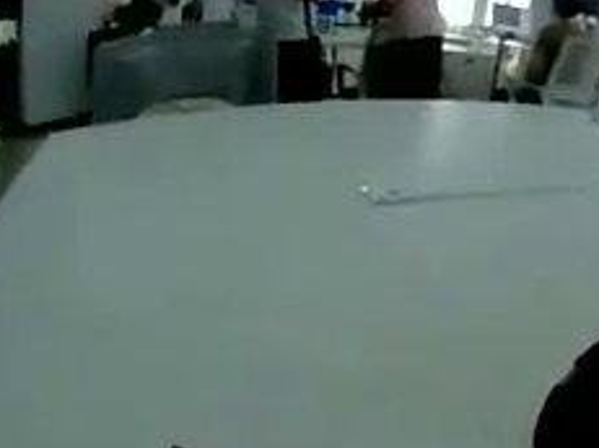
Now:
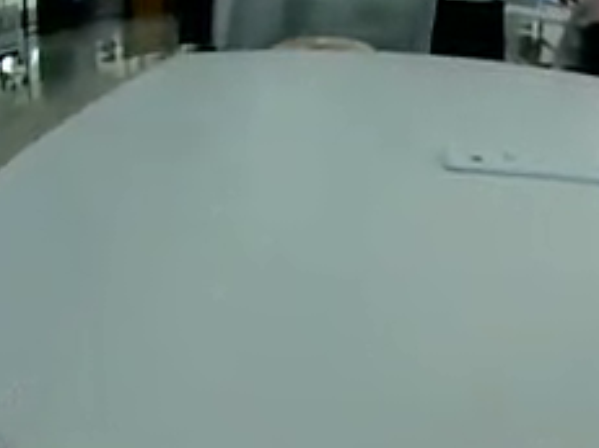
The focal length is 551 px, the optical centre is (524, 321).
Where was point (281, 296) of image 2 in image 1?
[333, 315]
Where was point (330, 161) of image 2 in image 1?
[285, 213]
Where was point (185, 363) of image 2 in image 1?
[297, 373]
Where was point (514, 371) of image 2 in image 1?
[516, 326]
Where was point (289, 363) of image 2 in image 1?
[375, 354]
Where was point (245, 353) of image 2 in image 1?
[337, 356]
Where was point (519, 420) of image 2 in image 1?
[536, 351]
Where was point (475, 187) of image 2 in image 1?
[410, 214]
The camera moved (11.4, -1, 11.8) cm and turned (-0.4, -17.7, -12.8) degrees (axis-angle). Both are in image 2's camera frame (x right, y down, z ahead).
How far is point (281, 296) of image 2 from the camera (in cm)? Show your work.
Same point in image 1: (333, 315)
Lens distortion: too large to triangulate
Estimated depth ≈ 26.4 cm
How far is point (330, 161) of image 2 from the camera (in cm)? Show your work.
Same point in image 1: (285, 213)
Lens distortion: too large to triangulate
Estimated depth ≈ 41.3 cm
